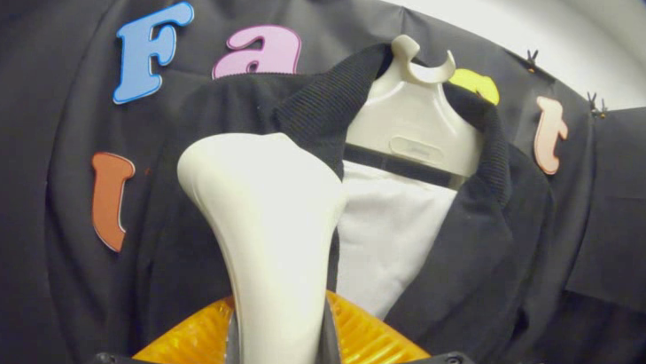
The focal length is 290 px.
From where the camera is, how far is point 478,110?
23.9 centimetres

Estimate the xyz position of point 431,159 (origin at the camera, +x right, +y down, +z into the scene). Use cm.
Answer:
(8.5, -2.0, 21.5)

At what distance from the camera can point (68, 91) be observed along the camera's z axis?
22.79 inches

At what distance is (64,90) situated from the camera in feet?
1.844

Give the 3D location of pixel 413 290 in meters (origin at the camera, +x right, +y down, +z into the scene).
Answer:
(0.065, 0.085, 0.183)

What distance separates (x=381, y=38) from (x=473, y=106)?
20.45 inches

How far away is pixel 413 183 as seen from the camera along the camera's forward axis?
0.206 meters

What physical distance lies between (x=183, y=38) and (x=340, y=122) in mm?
703

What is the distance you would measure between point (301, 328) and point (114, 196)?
0.750 metres

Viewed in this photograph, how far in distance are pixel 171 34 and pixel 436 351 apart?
0.922 meters

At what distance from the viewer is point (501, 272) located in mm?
186

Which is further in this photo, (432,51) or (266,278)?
(432,51)

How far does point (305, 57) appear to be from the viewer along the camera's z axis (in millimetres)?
629

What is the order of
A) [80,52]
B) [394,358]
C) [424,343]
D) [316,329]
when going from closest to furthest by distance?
1. [394,358]
2. [316,329]
3. [424,343]
4. [80,52]

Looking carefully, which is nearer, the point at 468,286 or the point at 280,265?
the point at 280,265

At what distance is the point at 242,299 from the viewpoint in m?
0.106

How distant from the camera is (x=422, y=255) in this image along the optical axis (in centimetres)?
19.6

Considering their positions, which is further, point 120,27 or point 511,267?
point 120,27

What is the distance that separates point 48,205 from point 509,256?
1036 mm

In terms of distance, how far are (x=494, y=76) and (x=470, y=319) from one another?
2.557ft

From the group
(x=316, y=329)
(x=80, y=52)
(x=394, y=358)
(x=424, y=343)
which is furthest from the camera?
(x=80, y=52)

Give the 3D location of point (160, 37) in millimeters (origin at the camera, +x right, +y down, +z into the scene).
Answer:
(-439, -476, 630)

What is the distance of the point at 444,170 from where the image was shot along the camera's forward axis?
217 mm
